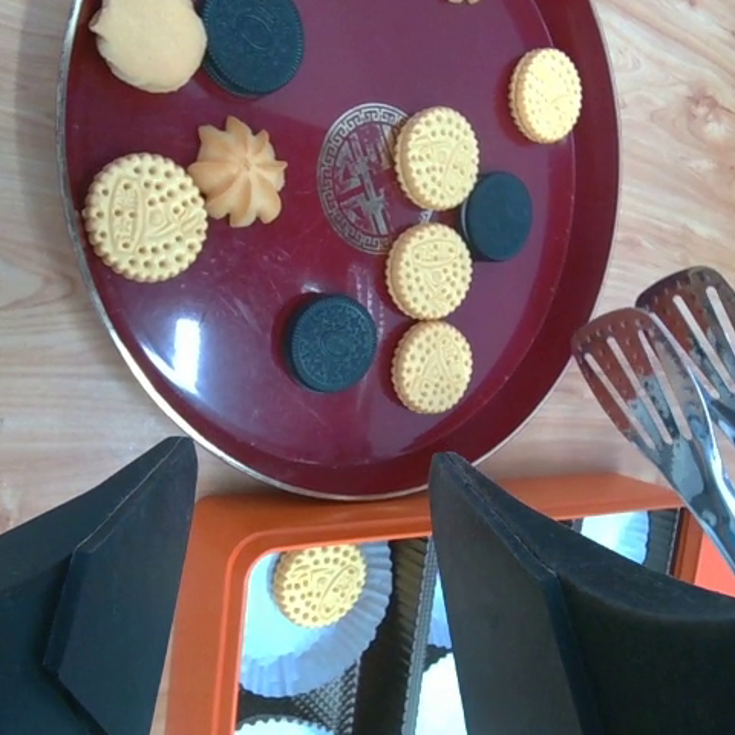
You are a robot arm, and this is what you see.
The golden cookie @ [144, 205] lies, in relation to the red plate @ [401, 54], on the left side of it in the image.
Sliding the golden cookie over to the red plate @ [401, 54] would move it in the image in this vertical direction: up.
